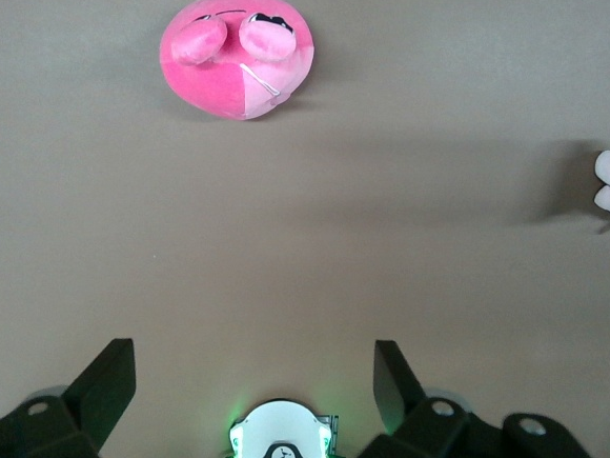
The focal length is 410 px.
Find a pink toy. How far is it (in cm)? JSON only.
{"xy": [238, 48], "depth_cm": 42.0}
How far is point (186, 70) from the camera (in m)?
0.455
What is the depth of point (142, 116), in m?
0.596
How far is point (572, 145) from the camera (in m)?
0.625
